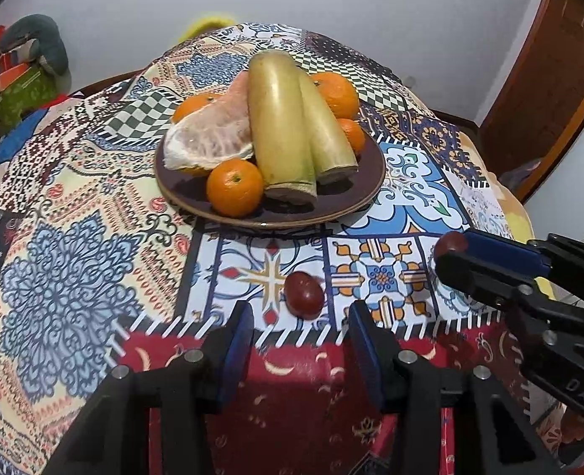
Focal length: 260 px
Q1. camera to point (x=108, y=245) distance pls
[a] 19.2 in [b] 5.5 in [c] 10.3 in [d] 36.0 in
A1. [b] 5.5 in

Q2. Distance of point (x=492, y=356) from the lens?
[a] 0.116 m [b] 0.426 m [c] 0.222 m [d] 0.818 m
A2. [a] 0.116 m

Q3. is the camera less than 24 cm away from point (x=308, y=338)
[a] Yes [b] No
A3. [a] Yes

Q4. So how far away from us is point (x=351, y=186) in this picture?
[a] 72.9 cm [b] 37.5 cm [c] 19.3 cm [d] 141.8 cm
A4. [c] 19.3 cm

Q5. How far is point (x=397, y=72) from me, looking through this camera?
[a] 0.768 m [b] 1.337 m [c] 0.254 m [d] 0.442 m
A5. [b] 1.337 m

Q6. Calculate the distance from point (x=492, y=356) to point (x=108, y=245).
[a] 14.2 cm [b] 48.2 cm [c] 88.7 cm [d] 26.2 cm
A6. [d] 26.2 cm

